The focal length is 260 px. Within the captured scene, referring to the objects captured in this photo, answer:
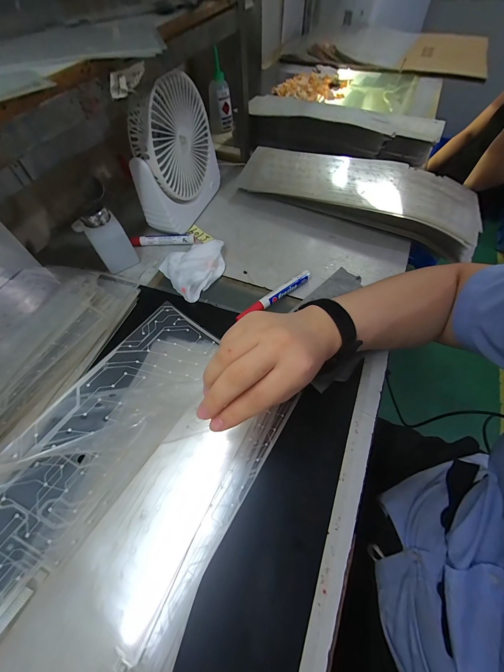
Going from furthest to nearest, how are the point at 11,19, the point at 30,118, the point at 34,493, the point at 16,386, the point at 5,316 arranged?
the point at 11,19, the point at 5,316, the point at 16,386, the point at 34,493, the point at 30,118

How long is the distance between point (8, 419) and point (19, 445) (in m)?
0.075

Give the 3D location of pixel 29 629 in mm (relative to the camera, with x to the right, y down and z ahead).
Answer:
(-190, 250, 224)

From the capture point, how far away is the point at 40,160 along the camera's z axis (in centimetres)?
46.9

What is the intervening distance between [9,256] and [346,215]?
21.19 inches

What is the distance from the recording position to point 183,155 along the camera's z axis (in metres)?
0.436

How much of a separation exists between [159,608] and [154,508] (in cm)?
7.5

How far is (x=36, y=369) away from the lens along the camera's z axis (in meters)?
0.301

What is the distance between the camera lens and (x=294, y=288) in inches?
16.11

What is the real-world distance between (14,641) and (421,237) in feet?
2.213

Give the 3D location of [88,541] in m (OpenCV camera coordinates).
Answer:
(-0.157, 0.197, 0.252)

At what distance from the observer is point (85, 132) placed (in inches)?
21.19

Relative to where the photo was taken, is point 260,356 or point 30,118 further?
point 30,118

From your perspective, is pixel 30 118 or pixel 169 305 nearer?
pixel 30 118

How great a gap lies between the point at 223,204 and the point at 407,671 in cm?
75.9

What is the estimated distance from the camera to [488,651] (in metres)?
0.246

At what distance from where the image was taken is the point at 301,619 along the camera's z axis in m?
0.216

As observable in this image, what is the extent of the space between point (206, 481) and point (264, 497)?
63 millimetres

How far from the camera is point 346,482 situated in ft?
0.902

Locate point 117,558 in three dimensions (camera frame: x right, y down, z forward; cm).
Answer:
(-12.5, 20.7, 24.3)

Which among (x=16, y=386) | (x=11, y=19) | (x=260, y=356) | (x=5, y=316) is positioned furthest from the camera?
(x=11, y=19)

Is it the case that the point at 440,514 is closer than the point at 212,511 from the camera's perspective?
No

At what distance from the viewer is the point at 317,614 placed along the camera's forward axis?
225mm
